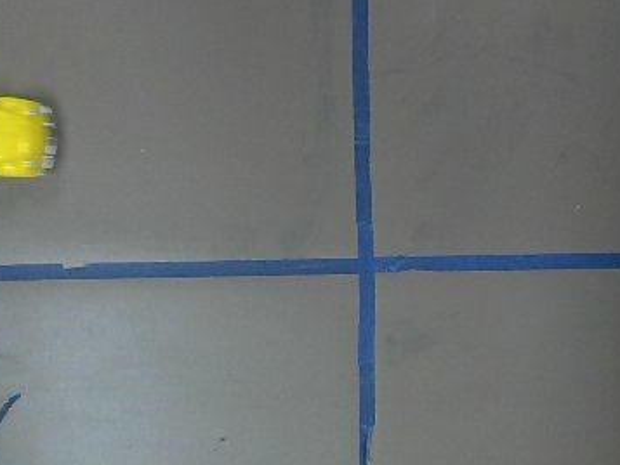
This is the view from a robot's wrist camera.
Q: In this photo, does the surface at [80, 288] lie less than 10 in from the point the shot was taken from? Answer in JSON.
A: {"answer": false}
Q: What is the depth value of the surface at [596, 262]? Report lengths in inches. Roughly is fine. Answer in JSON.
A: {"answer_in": 20}
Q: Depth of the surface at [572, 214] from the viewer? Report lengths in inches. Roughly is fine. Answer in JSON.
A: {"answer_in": 20}
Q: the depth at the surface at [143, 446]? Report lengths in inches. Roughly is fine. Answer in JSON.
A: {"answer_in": 20}
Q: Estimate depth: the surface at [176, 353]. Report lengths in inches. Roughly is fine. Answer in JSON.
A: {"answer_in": 20}
